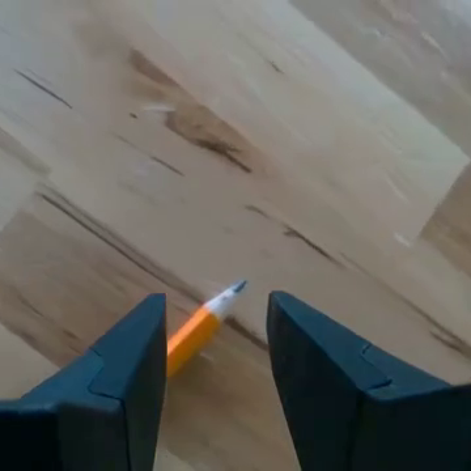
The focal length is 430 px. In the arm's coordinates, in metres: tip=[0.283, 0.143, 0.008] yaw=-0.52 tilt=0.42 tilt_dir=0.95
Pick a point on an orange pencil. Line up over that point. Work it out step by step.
Orange pencil: pixel (200, 330)
Where the gripper would land: (208, 303)
Error right in the image ≈ -0.003 m
Error up in the image ≈ -0.007 m
Image right, in the arm's axes = (cos(yaw), sin(yaw)) = (cos(-0.52), sin(-0.52)) = (0.868, -0.497)
Image up, in the arm's axes = (-sin(yaw), cos(yaw)) = (0.497, 0.868)
Move = error right × image right + error up × image up = -0.003 × (0.868, -0.497) + (-0.007) × (0.497, 0.868) = (-0.006, -0.005) m
Goal = tip + move = (0.283, 0.143) + (-0.006, -0.005) = (0.277, 0.138) m
Distance to move = √((-0.006)² + (-0.005)²) = 0.008 m
Lined up before the move (within 0.02 m)? 0.008 < 0.02, so yes
